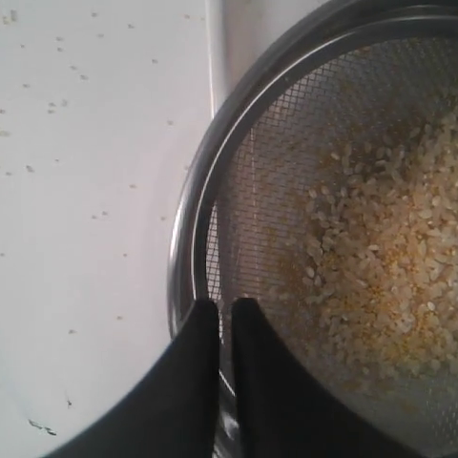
- TCP to the sieve along tool axis: 3.9 in
- wrist frame vert delta from the gripper's centerline to the sieve: up by 2.2 in
